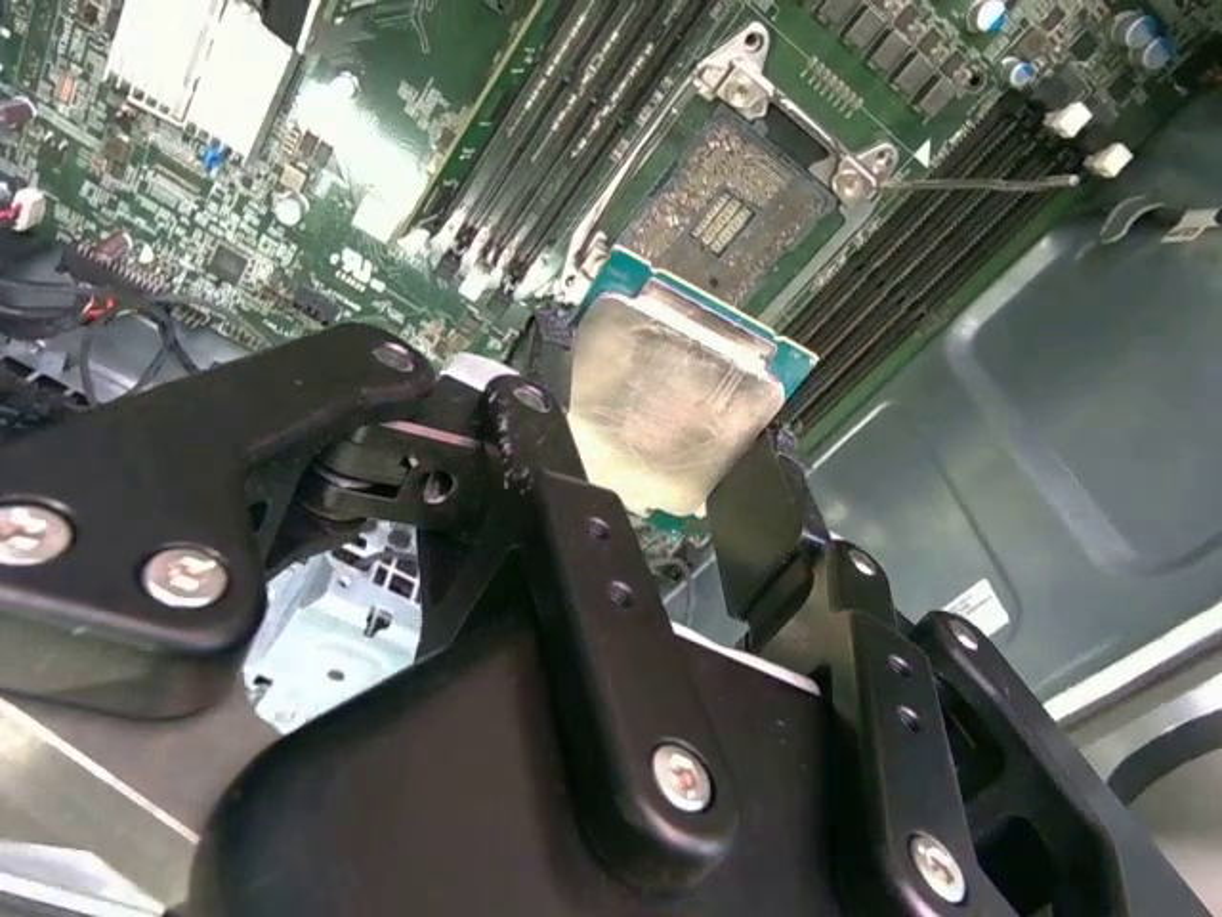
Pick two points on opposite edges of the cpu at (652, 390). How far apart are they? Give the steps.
Real size ≈ 4.0 cm
Edge pixels: (572, 343), (746, 445)
Size in pixels = √((746 − 572)² + (445 − 343)²) = 202 px
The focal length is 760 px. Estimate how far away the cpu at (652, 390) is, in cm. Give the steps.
Depth = focal length × real size ÷ size in pixels = 760 × 4.0 ÷ 202 = 15.0 cm
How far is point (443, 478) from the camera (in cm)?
10.8
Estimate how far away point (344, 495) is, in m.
0.098
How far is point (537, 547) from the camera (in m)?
0.084
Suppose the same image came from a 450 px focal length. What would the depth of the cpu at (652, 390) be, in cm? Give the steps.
Depth = focal length × real size ÷ size in pixels = 450 × 4.0 ÷ 202 = 8.9 cm
